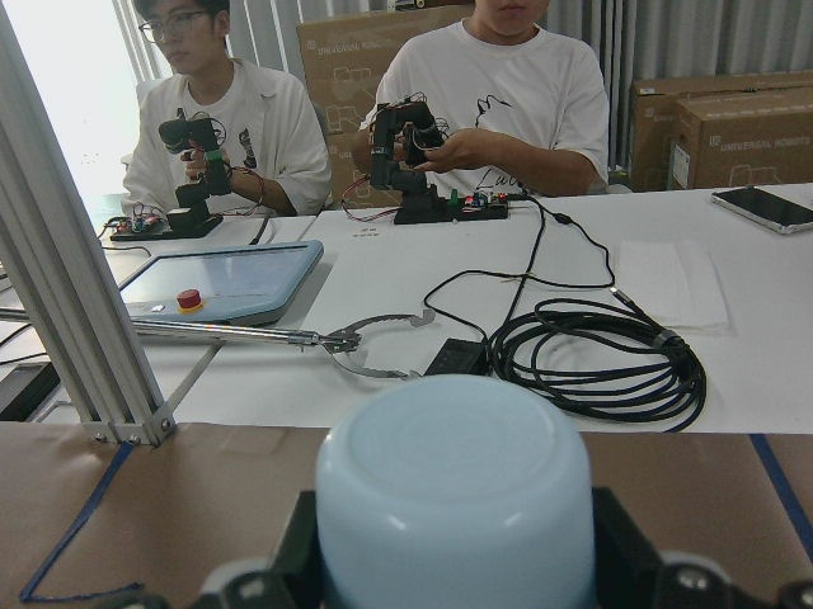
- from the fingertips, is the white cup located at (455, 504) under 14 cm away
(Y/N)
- Y
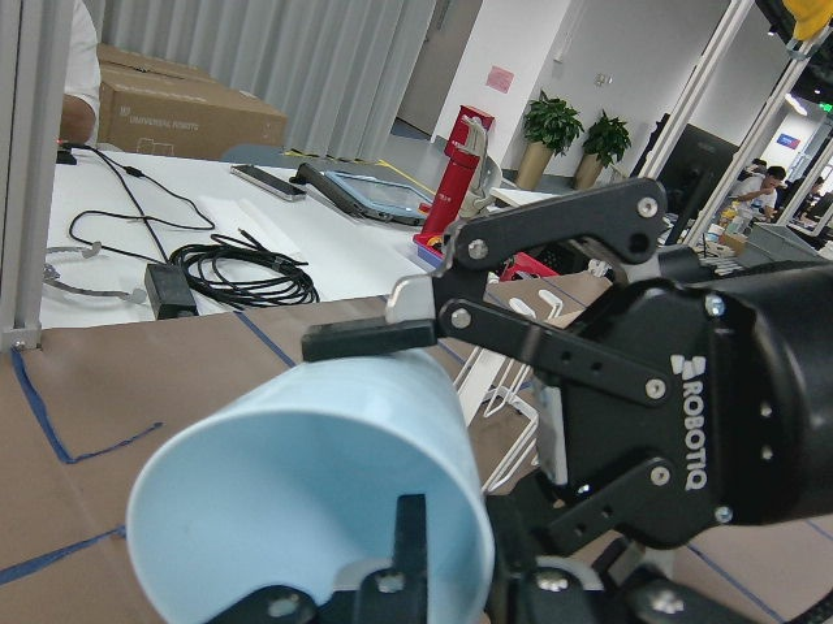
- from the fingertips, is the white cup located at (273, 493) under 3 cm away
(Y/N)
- N
